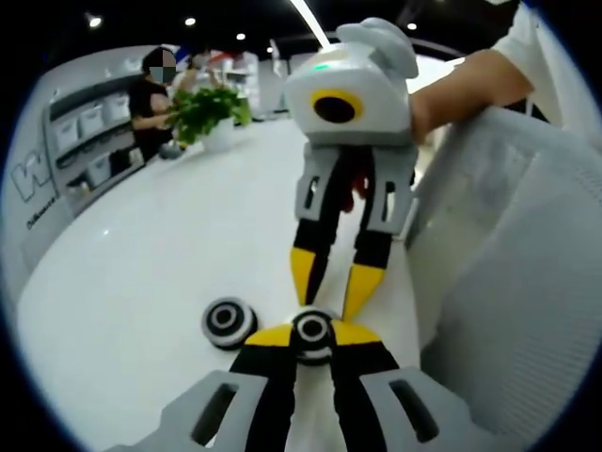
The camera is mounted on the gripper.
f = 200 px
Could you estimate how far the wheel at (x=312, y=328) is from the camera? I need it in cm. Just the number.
12.3
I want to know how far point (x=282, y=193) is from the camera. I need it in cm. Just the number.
33.0
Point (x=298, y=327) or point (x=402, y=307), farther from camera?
point (x=402, y=307)
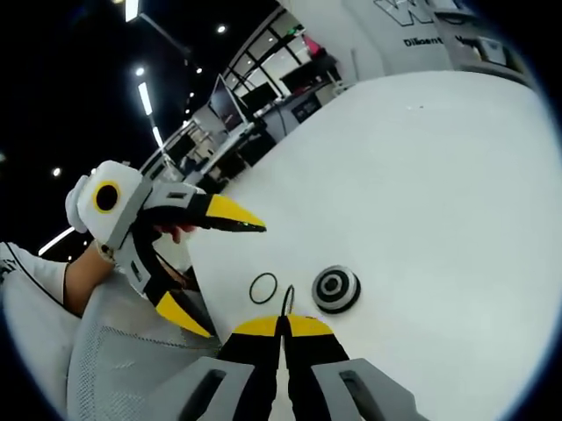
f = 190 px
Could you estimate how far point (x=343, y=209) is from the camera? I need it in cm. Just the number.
23.4
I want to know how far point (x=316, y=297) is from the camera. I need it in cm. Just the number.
15.2
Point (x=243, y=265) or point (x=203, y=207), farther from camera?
point (x=243, y=265)
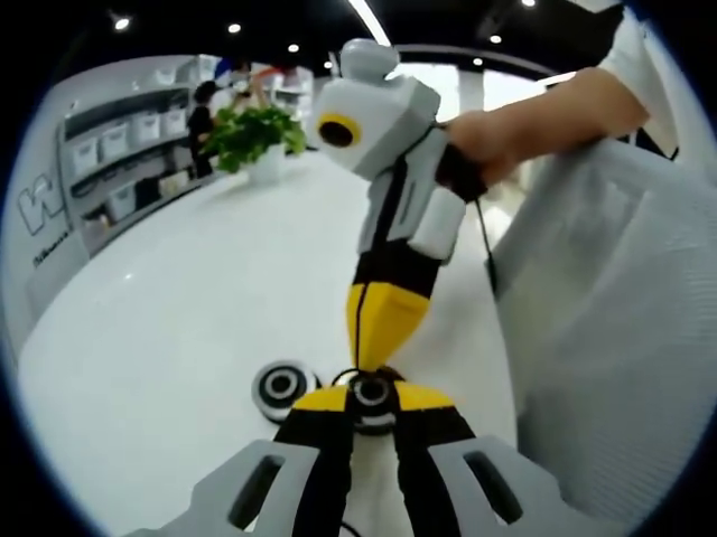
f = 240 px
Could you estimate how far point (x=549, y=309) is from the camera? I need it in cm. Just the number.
16.3
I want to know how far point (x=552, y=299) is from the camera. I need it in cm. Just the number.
16.3
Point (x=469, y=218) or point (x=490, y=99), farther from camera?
point (x=490, y=99)
